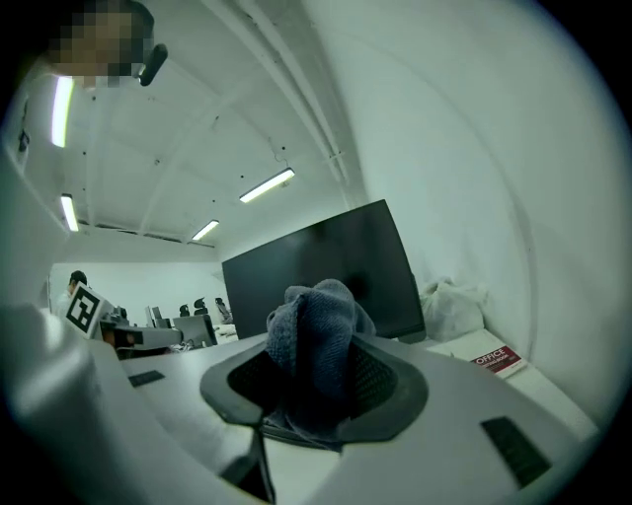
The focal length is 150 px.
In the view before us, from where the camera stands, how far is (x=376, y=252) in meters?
0.36

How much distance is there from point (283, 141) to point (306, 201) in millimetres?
1648

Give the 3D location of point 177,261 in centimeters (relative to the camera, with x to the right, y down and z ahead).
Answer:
(-434.8, 12.1, 366.2)

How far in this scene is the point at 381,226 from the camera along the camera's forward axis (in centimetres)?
36.5

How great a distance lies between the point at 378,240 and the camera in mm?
365

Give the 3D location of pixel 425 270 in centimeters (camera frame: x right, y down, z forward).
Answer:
(80.1, 9.4, 95.0)

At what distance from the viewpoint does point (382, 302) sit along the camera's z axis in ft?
1.15

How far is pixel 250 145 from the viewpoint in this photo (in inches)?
82.22

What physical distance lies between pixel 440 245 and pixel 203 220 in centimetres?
510.3

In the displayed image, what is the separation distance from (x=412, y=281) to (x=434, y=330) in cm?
23.2

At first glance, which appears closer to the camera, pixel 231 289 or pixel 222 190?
pixel 231 289

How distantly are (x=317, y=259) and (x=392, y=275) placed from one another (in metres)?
0.20

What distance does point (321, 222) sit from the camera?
416 mm

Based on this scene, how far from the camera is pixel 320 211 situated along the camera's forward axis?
3.61 meters

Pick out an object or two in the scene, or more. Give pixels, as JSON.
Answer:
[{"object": "cloth", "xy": [316, 345]}]

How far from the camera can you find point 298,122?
75.50 inches

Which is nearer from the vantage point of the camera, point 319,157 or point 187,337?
point 187,337

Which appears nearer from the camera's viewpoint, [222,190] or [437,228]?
[437,228]
